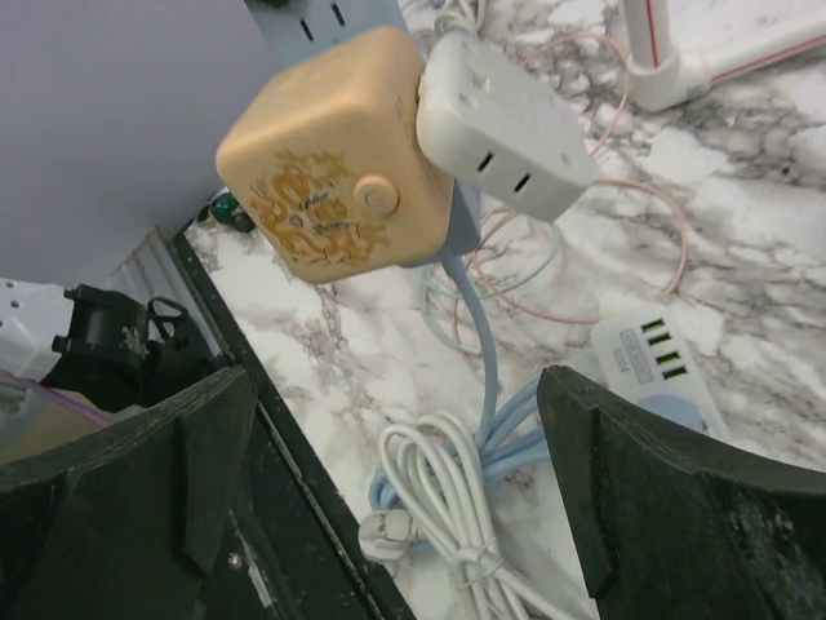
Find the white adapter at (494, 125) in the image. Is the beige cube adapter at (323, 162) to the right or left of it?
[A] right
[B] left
[B] left
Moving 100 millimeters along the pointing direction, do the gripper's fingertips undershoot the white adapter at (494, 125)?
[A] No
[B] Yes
[A] No
